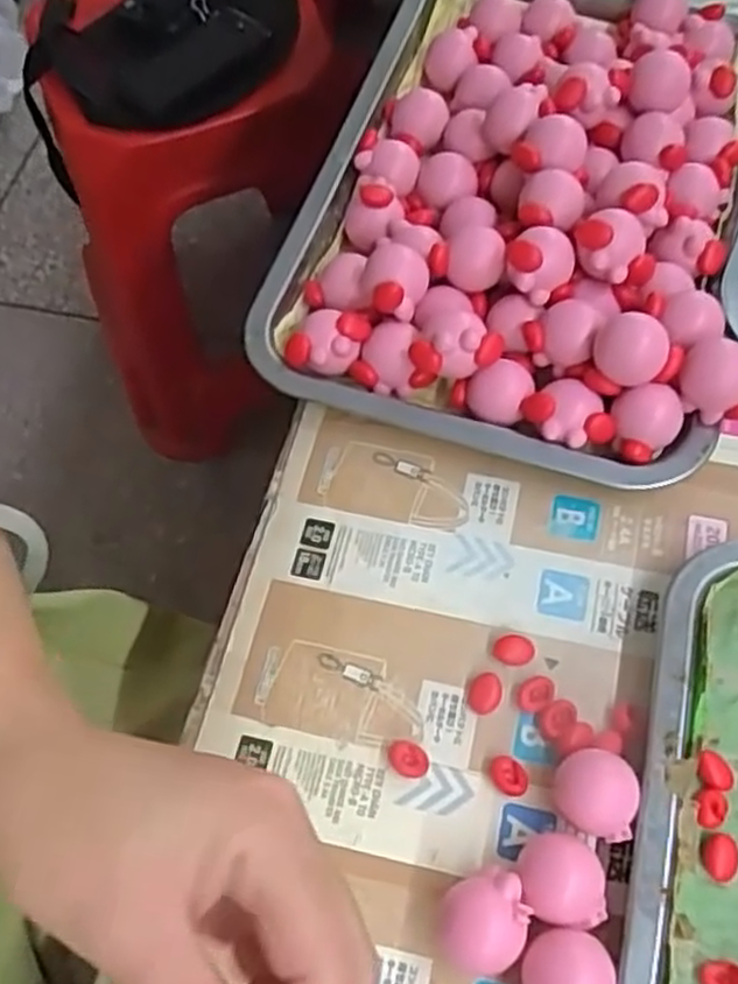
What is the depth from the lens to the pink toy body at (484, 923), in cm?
28.5
